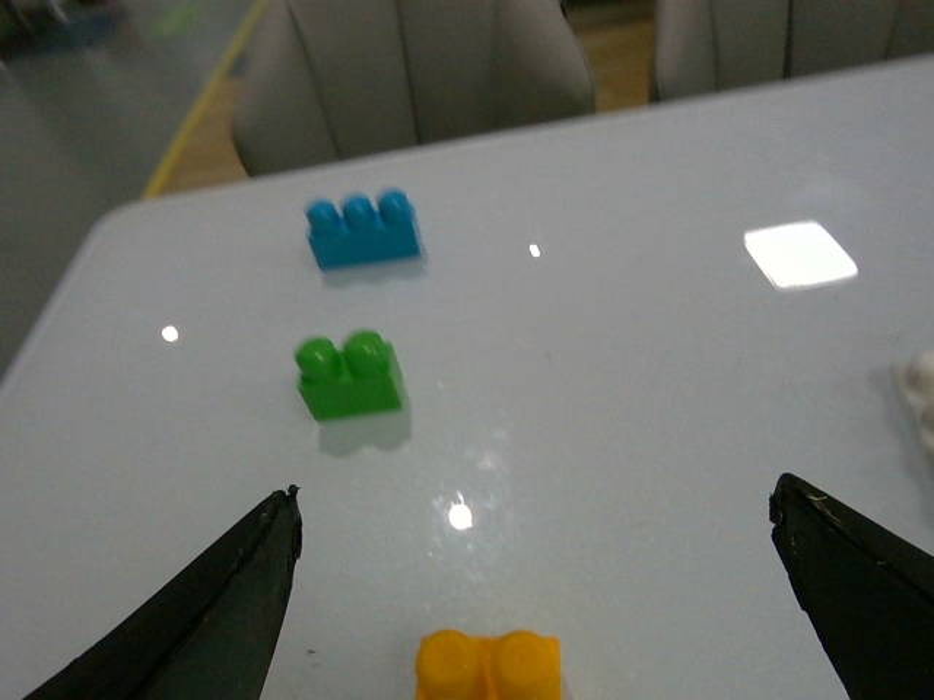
- How deep is the yellow block at pixel x=489, y=664 relative to the fingertips, in the gripper's pointing direction? Roughly is fine. Tell me briefly.
- Roughly 3 in.
- Point the gripper at the yellow block at pixel x=489, y=664: going by the camera picture, up or down? Tell me briefly.
- Go down.
